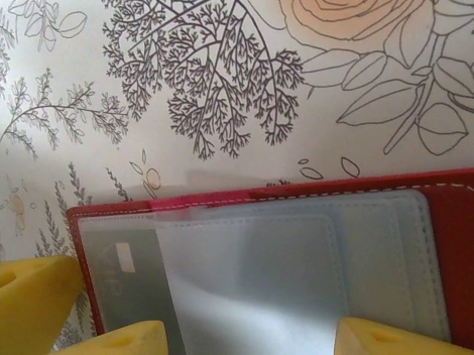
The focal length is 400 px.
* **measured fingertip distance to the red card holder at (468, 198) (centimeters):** 5.6
